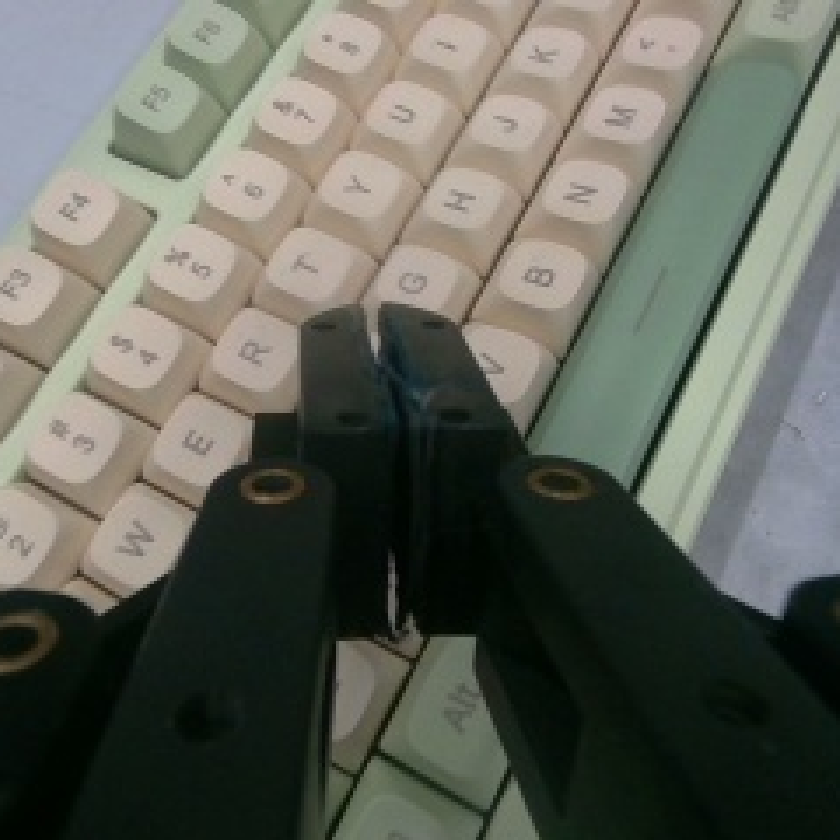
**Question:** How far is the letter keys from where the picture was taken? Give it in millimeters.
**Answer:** 137 mm.

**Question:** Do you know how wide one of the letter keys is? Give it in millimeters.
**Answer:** 17 mm.

